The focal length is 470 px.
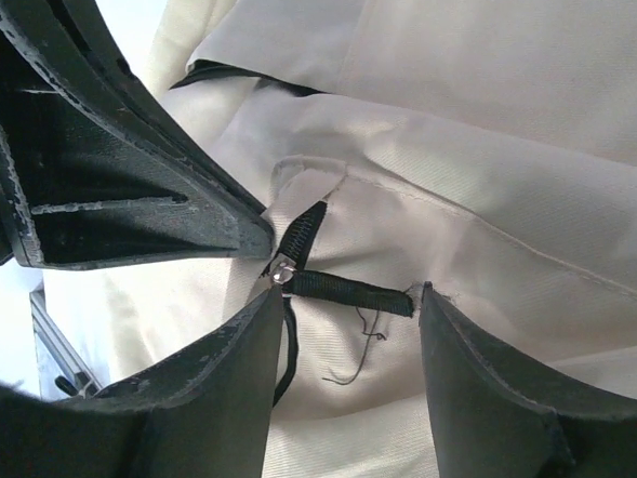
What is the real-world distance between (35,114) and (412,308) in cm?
14.5

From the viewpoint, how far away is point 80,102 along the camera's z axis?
0.499 feet

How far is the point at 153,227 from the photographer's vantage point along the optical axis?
190 mm

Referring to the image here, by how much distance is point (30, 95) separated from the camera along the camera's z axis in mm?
158

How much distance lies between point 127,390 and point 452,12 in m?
0.16

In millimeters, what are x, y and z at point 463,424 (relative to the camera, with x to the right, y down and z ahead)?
(29, 37, 90)

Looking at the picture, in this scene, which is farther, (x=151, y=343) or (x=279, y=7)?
(x=151, y=343)

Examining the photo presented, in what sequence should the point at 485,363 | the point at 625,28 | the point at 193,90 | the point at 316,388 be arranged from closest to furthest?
the point at 485,363 → the point at 625,28 → the point at 316,388 → the point at 193,90

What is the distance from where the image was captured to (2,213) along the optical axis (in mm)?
178

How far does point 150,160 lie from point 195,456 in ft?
0.41

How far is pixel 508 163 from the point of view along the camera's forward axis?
0.466 feet

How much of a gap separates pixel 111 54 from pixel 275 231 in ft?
0.28

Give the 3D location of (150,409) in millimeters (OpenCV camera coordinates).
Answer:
(-21, 22, 60)

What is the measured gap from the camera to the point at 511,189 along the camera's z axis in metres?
0.14

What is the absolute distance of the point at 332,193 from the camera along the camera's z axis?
191 millimetres

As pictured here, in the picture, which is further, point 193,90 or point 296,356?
point 193,90

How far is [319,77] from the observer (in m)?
0.21

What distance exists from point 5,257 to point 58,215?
26 mm

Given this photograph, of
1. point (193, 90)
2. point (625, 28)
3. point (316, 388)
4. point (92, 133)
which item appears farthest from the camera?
point (193, 90)

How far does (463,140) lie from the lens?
0.15 m

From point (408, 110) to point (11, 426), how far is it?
0.16 metres

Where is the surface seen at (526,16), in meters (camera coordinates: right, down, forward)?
(0.067, -0.072, 0.145)
